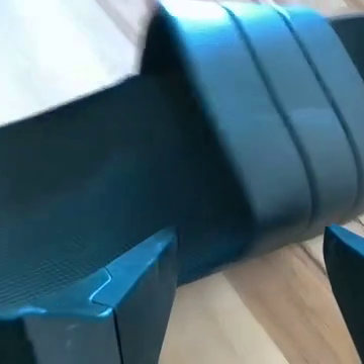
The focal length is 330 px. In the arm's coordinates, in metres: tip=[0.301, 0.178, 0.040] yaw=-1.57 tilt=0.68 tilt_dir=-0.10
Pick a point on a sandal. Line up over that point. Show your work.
Sandal: pixel (289, 142)
Where the gripper would land: (256, 239)
Gap right in the picture ≈ 0.010 m
Gap up in the picture ≈ 0.029 m
Picture right, in the arm's axes = (cos(yaw), sin(yaw)) = (cos(-1.57), sin(-1.57)) = (0.001, -1.000)
Picture up, in the arm's axes = (-sin(yaw), cos(yaw)) = (1.000, 0.001)
Move = gap right × picture right + gap up × picture up = 0.010 × (0.001, -1.000) + 0.029 × (1.000, 0.001) = (0.029, -0.010) m
New position = tip + move = (0.301, 0.178) + (0.029, -0.010) = (0.330, 0.168) m
Distance to move = √(0.029² + (-0.010)²) = 0.031 m
Lined up before moving (within 0.02 m)? 0.031 ≥ 0.02, so no
